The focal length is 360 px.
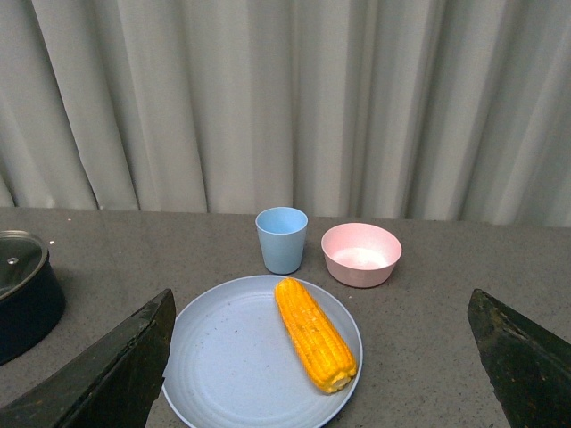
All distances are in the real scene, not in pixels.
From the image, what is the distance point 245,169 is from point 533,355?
2.005 ft

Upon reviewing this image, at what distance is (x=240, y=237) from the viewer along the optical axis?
0.640 m

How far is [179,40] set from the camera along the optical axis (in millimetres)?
555

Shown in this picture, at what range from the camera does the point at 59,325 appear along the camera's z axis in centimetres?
46.7

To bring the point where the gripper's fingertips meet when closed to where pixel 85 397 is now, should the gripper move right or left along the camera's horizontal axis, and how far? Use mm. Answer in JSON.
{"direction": "left", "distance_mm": 44}

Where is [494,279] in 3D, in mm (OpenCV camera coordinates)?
(317, 93, 535)

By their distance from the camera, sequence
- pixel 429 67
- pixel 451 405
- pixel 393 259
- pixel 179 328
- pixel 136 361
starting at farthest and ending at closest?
1. pixel 429 67
2. pixel 393 259
3. pixel 179 328
4. pixel 451 405
5. pixel 136 361

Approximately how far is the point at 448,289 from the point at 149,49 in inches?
22.77

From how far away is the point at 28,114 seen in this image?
628mm

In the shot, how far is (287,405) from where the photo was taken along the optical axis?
0.364 metres

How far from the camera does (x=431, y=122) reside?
2.076 feet

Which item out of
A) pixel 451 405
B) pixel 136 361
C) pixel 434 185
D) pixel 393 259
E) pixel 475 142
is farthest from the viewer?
pixel 434 185

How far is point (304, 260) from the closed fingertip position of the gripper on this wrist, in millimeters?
482

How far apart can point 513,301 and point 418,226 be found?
8.45 inches

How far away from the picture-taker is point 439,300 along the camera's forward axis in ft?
1.634

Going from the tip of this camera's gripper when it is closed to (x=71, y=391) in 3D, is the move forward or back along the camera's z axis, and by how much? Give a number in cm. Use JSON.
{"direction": "back", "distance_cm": 3.7}

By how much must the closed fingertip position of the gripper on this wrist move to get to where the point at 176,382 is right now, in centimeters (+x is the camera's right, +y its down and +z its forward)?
(-12.4, 15.2, 27.3)

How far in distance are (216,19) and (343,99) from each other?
23.4 cm

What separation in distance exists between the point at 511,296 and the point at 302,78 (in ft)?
1.526

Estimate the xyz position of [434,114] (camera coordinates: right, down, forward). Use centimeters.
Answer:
(26.1, -18.4, 62.4)

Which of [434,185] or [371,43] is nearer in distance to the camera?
[371,43]

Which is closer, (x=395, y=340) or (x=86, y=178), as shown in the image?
(x=395, y=340)

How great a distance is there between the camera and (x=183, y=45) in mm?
563

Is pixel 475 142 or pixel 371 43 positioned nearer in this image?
pixel 371 43

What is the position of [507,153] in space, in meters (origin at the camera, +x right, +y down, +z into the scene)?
(0.391, -0.114, 0.624)

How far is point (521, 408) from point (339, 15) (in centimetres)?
56.6

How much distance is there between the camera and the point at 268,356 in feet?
1.361
